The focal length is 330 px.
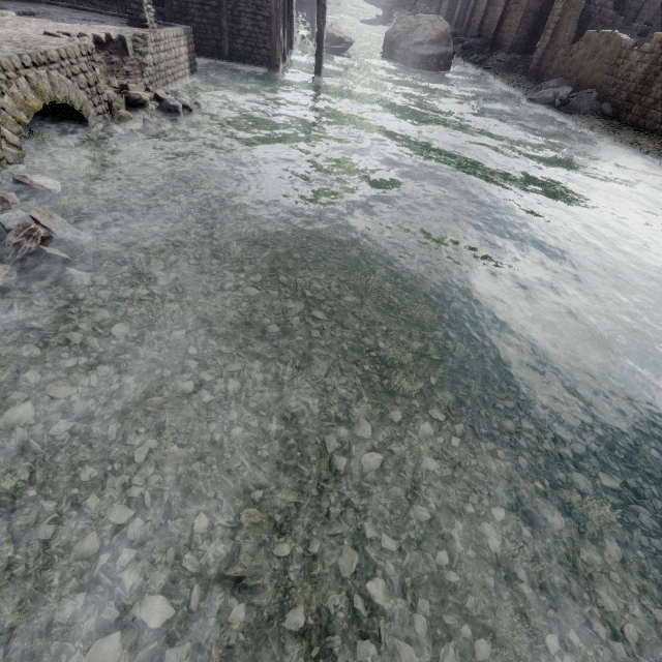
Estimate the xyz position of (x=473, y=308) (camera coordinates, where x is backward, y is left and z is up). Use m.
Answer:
(-6.37, -2.74, 0.43)

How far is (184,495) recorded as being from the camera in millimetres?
3275

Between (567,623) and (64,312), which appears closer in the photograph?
(567,623)

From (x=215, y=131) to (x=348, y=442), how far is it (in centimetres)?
1079

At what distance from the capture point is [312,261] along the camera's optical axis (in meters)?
6.57

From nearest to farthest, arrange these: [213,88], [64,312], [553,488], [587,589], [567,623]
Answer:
1. [567,623]
2. [587,589]
3. [553,488]
4. [64,312]
5. [213,88]

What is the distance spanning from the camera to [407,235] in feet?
26.6

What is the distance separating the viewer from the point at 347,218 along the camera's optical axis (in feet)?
26.7

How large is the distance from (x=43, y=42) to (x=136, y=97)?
2015mm

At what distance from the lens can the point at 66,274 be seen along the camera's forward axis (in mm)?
4836

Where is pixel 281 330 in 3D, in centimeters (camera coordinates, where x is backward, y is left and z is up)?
(-509, 76, 1)

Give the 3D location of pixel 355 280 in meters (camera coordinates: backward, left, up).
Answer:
(-6.37, -0.47, 0.97)

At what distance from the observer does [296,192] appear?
27.8 ft

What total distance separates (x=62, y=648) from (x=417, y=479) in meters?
3.34

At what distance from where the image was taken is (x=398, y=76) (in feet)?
86.3

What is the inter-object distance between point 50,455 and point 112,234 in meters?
4.07

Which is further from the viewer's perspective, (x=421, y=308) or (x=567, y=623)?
(x=421, y=308)

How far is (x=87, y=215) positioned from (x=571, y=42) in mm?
33223

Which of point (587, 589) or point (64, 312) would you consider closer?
point (587, 589)

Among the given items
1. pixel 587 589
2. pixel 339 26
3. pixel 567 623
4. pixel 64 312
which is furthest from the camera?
pixel 339 26

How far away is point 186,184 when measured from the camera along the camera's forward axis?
7719 mm

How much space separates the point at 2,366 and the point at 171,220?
3.83m

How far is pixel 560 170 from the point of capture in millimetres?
13930
